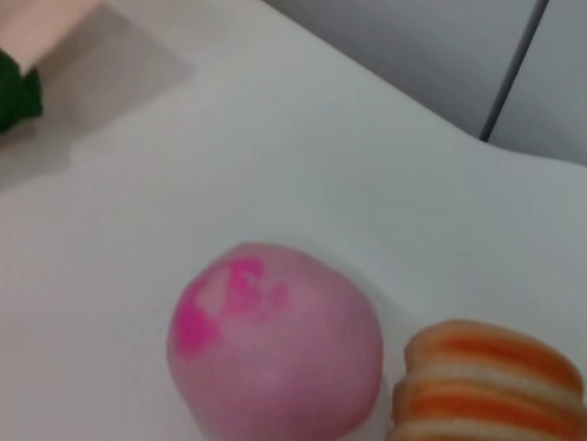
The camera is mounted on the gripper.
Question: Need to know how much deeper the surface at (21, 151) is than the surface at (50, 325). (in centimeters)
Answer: 5.1

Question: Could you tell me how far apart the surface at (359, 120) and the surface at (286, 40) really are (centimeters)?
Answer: 6.7

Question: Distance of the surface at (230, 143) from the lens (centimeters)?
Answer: 33.4

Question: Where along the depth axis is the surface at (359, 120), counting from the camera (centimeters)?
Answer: 34.9

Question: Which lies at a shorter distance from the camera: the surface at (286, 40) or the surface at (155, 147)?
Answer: surface at (155, 147)

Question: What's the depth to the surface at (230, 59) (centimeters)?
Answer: 36.8

